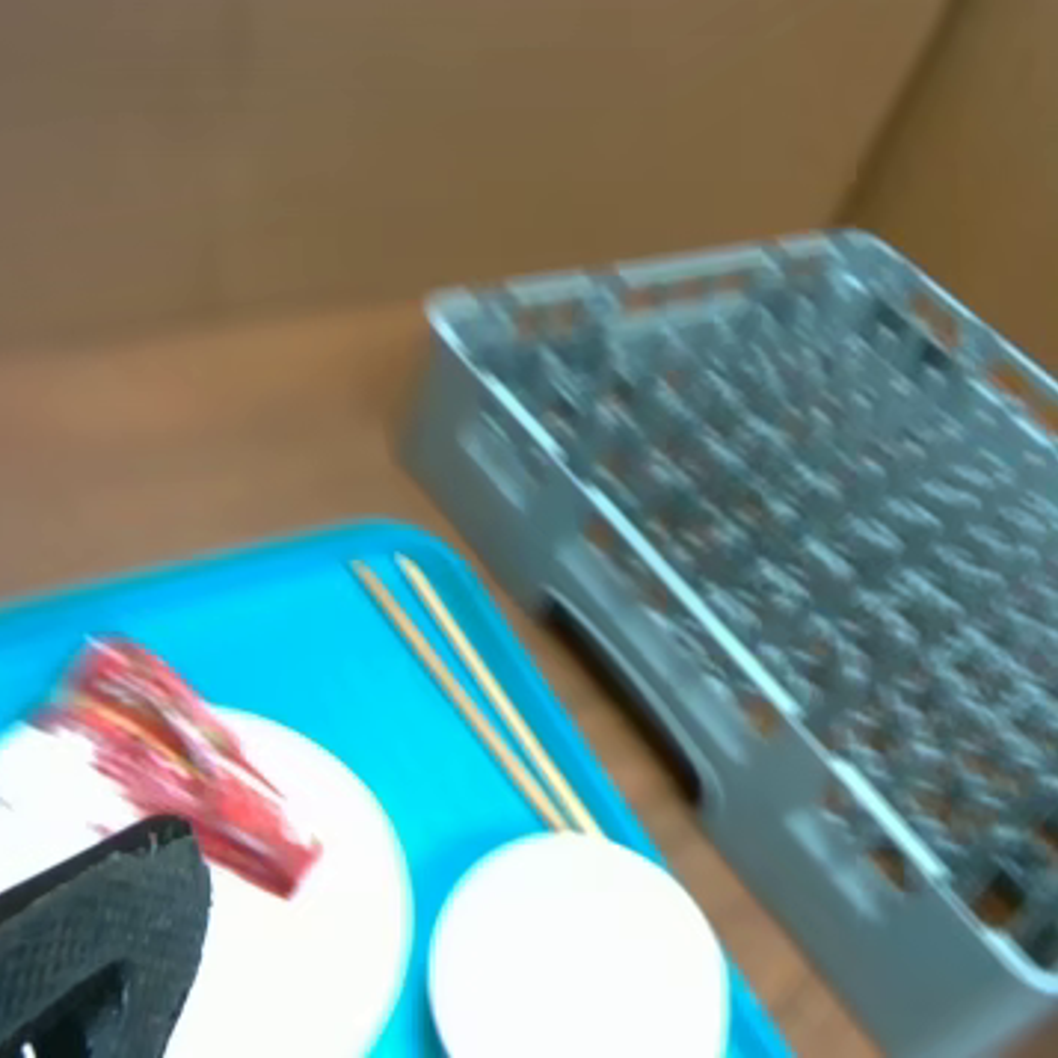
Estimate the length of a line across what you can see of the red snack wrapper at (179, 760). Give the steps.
Actual span ~ 12.4 cm
Opposite edges: (73, 671), (306, 867)
Span in the image = sqrt((306 - 73)**2 + (867 - 671)**2) = 304 px
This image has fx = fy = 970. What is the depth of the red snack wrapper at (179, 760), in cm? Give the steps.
Depth = focal length * actual span / span in the image = 970 * 12.4 / 304 = 39.6 cm
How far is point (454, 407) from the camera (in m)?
0.569
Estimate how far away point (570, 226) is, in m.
0.782
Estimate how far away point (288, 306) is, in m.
0.668
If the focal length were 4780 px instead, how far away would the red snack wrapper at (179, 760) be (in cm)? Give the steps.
Depth = focal length * actual span / span in the image = 4780 * 12.4 / 304 = 195.0 cm
